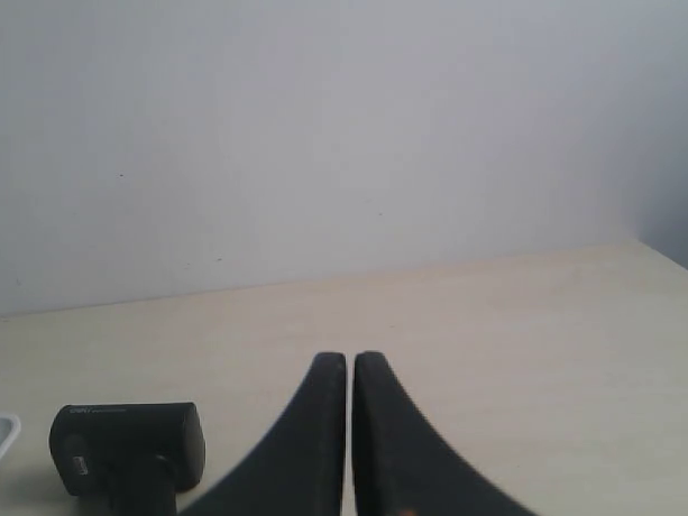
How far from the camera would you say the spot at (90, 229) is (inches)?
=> 26 inches.
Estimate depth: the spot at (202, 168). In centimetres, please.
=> 64 centimetres.
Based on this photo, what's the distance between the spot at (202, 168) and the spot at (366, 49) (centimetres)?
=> 23 centimetres.
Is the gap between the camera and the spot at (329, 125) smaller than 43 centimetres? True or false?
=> False.
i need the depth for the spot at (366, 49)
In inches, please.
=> 23 inches.
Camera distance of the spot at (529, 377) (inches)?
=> 19 inches.
